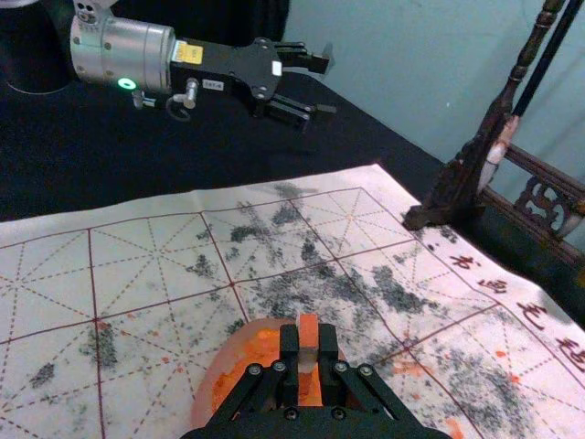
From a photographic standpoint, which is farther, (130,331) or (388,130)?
(388,130)

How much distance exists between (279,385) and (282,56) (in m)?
0.31

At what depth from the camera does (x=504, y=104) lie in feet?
1.02

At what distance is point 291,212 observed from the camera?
37.5cm

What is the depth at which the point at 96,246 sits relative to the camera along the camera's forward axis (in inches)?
11.79

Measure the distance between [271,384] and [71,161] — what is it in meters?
0.38

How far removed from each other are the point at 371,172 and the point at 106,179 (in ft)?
1.02

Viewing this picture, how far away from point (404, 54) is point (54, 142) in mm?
500

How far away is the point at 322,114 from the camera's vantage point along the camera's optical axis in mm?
316

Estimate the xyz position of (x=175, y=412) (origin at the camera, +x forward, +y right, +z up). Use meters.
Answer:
(0.205, -0.066, -0.111)

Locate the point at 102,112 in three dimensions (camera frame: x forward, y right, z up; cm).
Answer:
(49.9, -26.2, 15.0)

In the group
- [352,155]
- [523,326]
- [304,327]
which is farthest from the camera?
[352,155]

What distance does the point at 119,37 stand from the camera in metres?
0.28

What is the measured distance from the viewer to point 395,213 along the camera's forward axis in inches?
15.59

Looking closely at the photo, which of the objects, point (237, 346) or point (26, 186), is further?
point (26, 186)

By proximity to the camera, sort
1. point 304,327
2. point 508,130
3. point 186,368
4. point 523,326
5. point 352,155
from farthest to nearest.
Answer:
point 352,155
point 508,130
point 523,326
point 186,368
point 304,327

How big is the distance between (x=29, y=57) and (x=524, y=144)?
49.9 centimetres

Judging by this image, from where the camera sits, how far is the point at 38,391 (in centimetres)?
20.4

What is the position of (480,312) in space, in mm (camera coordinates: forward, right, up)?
(285, 152, -74)

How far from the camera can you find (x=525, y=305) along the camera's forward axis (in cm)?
29.4

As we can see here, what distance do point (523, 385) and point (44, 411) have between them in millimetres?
296

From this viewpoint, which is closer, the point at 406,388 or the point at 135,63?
the point at 406,388

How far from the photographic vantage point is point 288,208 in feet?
1.25
